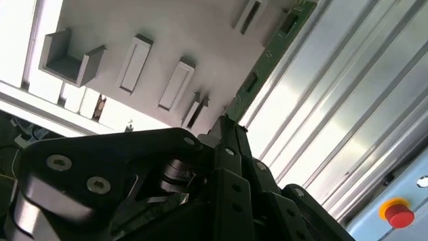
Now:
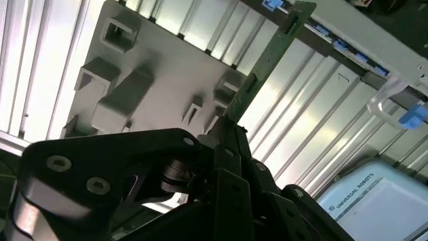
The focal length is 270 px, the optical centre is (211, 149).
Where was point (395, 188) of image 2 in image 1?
out of view
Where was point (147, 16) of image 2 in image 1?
out of view
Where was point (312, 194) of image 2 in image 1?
[400, 155]
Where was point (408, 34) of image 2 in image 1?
out of view
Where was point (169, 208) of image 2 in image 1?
hidden
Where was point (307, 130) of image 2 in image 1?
[410, 50]
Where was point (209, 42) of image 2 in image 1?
out of view
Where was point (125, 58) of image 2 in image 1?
out of view
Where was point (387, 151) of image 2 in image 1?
out of view
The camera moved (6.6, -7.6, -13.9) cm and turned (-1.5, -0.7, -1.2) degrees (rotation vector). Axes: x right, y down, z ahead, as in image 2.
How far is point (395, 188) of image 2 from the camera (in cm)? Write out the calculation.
In image 1: out of view, so can't triangulate
Depth ≈ 42.8 cm
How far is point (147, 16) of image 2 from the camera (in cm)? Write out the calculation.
In image 1: out of view, so can't triangulate
Depth ≈ 33.1 cm
